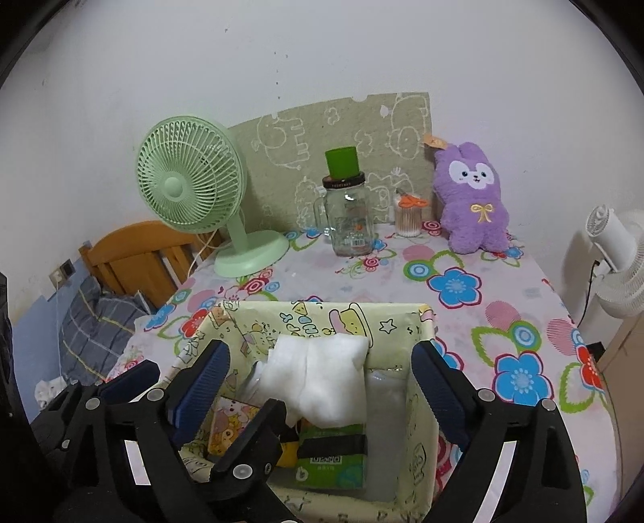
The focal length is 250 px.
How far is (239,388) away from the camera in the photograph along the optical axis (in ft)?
0.76

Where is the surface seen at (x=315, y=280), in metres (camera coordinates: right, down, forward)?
(-0.008, 0.008, 0.403)

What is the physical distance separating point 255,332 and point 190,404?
0.16 metres

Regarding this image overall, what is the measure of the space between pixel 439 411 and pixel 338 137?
0.50 meters

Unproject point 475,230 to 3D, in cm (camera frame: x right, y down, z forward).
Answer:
(25.7, -7.5, 34.8)

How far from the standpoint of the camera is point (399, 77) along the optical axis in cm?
34.5

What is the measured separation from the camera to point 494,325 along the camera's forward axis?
244mm

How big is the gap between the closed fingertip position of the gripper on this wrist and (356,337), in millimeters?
62

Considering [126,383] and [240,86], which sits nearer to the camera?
[126,383]

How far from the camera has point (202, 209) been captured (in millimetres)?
354

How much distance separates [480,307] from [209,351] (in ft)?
1.02

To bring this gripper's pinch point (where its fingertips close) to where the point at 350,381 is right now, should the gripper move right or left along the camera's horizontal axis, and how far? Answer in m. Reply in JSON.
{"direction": "right", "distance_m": 0.021}

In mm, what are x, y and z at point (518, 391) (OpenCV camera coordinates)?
(199, 116, 168)

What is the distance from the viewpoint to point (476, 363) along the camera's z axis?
8.41 inches

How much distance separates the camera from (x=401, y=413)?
0.19 meters

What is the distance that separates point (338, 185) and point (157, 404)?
37.0cm

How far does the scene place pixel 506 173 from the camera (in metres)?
0.40

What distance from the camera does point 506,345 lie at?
21.6 cm

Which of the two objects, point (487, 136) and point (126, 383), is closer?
point (126, 383)

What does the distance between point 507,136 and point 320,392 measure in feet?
1.89

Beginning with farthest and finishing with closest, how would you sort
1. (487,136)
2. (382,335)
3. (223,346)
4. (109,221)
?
(109,221) > (487,136) > (382,335) > (223,346)

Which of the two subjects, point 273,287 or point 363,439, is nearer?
point 363,439

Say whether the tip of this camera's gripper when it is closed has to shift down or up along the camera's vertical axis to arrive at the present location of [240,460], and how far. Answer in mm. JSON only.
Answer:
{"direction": "down", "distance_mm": 31}

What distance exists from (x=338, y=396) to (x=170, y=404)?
0.13 meters

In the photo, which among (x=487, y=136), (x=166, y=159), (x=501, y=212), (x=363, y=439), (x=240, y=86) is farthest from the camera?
(x=240, y=86)

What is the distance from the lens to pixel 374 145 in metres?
0.45

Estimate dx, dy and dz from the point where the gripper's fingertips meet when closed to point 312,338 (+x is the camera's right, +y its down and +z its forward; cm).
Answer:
(-0.7, 1.6, 7.6)
